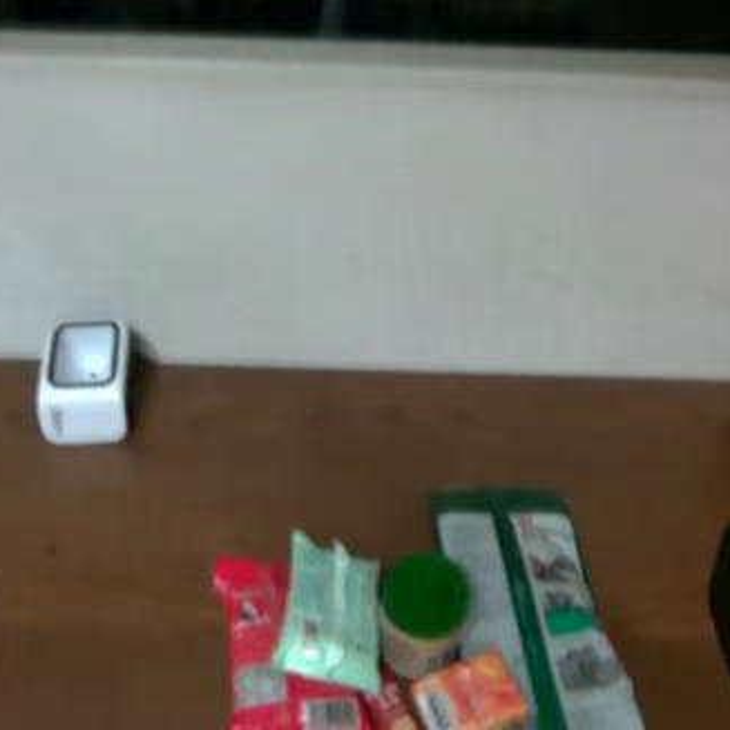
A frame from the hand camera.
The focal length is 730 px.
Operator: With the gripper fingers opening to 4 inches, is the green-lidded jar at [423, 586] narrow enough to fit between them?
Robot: yes
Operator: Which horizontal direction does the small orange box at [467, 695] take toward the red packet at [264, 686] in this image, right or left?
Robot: left
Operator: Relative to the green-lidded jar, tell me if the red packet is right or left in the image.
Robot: left
